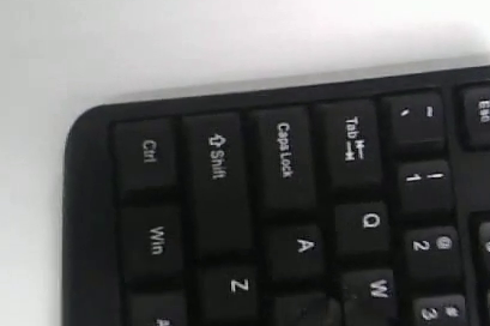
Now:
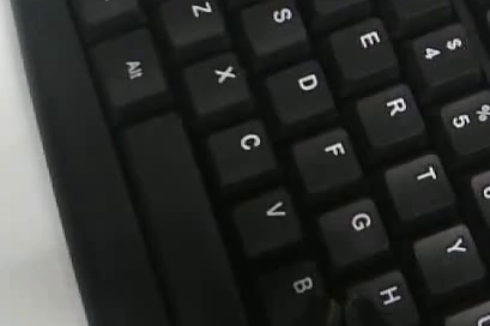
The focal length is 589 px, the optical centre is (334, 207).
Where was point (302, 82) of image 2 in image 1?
out of view
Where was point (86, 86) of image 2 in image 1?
out of view
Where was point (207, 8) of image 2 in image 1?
[245, 287]
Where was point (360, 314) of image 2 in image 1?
on the gripper
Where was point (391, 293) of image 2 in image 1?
out of view
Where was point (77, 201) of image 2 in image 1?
out of view
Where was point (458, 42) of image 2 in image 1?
out of view
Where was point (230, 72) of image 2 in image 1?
out of view
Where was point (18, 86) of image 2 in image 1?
[51, 289]
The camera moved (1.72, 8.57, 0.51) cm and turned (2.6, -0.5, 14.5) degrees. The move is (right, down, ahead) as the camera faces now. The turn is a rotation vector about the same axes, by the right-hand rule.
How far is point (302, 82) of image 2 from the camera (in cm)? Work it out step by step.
Match in image 1: out of view, so can't triangulate
Depth by eye ~ 15.0 cm
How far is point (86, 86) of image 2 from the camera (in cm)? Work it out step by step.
Match in image 1: out of view, so can't triangulate
Depth by eye ~ 15.4 cm
